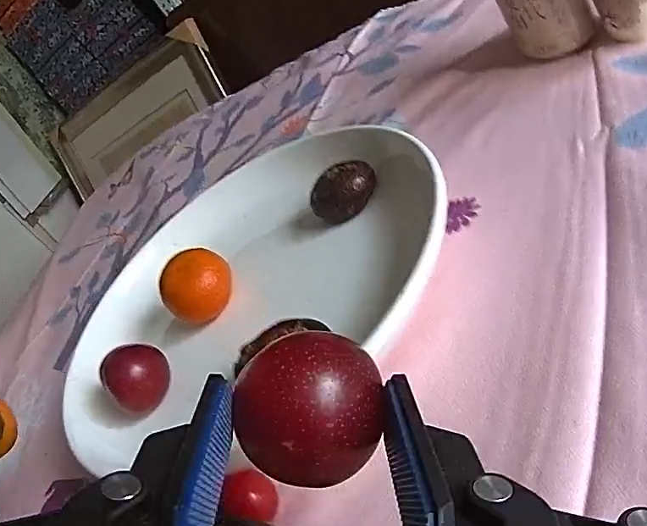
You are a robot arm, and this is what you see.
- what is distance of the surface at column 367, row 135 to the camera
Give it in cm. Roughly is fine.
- 31 cm.
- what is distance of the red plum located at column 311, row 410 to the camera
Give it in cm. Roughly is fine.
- 11 cm.
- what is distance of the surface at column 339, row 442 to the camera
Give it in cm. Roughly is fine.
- 11 cm.
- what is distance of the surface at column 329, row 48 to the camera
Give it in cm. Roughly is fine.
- 58 cm.
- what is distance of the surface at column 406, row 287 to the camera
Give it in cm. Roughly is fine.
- 19 cm.
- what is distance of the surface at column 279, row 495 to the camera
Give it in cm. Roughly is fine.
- 20 cm.
